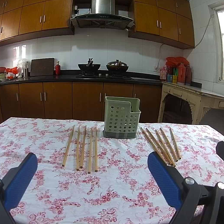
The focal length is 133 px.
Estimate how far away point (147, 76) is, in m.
2.037
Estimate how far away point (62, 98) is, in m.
1.617
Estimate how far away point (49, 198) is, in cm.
22.5
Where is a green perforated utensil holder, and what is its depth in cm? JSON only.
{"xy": [122, 118], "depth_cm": 45.7}
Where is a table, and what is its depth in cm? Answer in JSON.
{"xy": [93, 202], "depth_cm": 22.7}
